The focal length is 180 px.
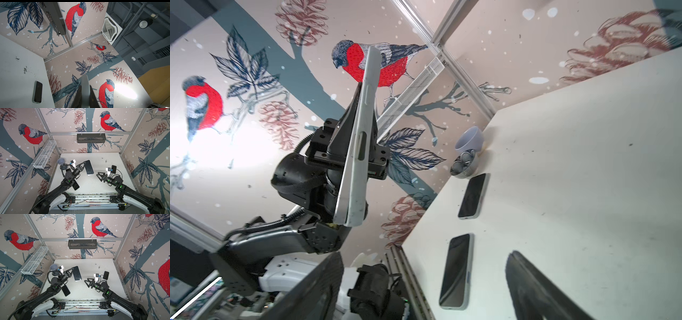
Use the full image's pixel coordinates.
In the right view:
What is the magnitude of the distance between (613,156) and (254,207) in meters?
0.962

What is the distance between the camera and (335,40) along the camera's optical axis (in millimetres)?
685

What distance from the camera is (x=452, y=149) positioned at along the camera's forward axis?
0.848 meters

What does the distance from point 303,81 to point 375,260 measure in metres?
0.696

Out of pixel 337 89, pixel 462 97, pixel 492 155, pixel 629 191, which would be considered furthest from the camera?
pixel 462 97

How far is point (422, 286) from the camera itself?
18.40 inches

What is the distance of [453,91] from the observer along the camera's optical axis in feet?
2.788

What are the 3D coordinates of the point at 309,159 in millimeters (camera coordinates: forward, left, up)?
(215, 138, -3)

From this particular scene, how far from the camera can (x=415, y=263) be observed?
1.802 ft

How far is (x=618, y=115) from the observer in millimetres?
368

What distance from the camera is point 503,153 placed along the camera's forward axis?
0.584 metres

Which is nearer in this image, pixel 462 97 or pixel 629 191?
pixel 629 191

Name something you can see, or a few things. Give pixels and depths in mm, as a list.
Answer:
- pale grey phone case [361, 133]: 135 mm

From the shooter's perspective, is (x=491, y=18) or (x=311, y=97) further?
(x=311, y=97)

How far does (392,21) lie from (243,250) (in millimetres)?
839

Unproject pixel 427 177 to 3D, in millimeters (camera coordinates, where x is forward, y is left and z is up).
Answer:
(806, -12, -83)

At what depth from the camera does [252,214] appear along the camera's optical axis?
596 millimetres

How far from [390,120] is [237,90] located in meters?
0.498
